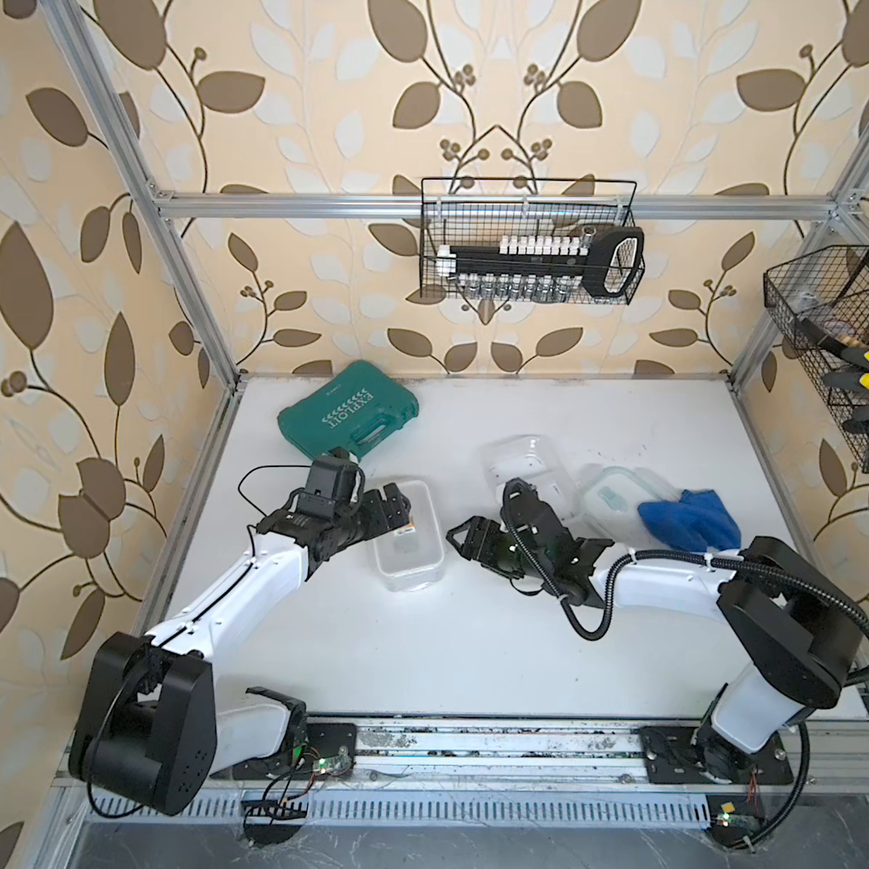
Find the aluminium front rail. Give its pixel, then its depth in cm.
(389, 756), 76.3 cm
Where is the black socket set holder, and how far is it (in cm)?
(523, 266), 86.4 cm
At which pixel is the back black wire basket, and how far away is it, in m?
(537, 241), 0.827 m
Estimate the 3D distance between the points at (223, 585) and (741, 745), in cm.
60.8
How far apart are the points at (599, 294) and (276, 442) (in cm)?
69.6
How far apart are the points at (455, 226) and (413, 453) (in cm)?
46.6
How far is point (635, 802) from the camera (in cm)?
71.6
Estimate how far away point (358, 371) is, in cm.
119.7
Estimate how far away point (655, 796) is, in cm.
72.0
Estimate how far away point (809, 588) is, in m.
0.44
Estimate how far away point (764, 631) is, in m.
0.46
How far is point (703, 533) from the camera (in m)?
0.93
